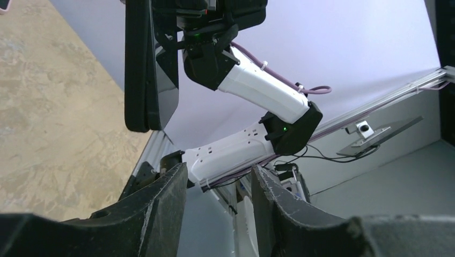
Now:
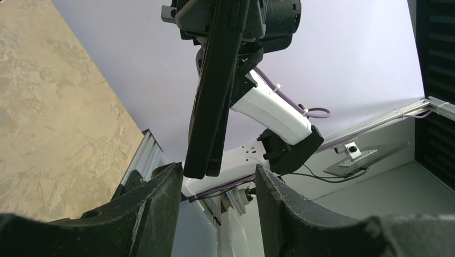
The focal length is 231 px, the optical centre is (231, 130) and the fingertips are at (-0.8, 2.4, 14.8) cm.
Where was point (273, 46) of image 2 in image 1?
[247, 21]
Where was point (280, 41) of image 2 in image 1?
[254, 16]
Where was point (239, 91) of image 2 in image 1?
[221, 70]
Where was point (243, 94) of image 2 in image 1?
[227, 73]
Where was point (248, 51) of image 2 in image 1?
[223, 29]
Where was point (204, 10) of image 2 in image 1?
out of view
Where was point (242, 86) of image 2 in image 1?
[223, 64]
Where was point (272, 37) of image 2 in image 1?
[245, 12]
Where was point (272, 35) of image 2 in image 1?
[243, 10]
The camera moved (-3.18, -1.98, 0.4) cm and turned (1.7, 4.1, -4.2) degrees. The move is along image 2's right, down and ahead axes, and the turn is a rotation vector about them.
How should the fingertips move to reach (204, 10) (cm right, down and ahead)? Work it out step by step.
Same point in image 1: out of view, so can't triangulate
Depth ≈ 13.2 cm
Right of the camera = (x - centre x) * depth / focal length = (204 - 231) * 13.2 / 231 = -1.5 cm
Down from the camera = (y - centre y) * depth / focal length = (10 - 130) * 13.2 / 231 = -6.9 cm
Offset = (right, down, depth) - fingertips = (-1.5, -6.9, 13.2) - (-0.8, 2.4, 14.8) = (-0.7, -9.3, -1.6) cm
Between the fingers? no
